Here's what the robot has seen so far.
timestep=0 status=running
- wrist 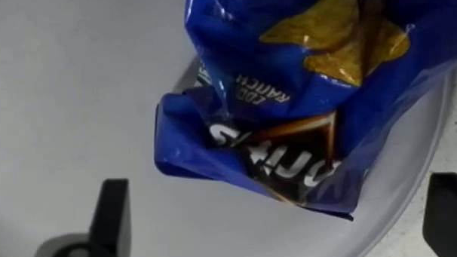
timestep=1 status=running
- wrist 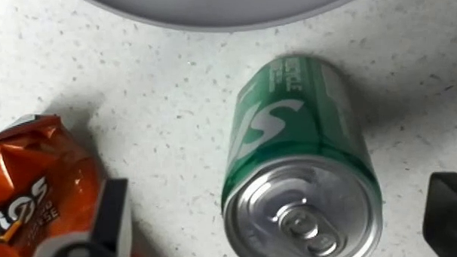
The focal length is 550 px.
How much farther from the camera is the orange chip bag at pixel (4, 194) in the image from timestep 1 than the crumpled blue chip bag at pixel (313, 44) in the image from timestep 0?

0.069 metres

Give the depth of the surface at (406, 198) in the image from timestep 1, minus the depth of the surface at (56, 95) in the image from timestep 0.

0.053 metres

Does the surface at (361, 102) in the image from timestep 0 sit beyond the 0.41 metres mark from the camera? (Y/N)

N

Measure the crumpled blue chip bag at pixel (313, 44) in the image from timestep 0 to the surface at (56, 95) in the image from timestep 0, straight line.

~0.125 metres

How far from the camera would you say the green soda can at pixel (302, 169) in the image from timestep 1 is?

~0.187 metres

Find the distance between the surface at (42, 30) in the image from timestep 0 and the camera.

~0.239 metres

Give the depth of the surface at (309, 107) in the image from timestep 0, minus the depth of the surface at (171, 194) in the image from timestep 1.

-0.107 metres

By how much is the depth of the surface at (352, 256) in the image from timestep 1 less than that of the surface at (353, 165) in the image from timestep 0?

0.031 metres

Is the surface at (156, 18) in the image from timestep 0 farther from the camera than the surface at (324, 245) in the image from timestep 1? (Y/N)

Y

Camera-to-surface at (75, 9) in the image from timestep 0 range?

~0.237 metres

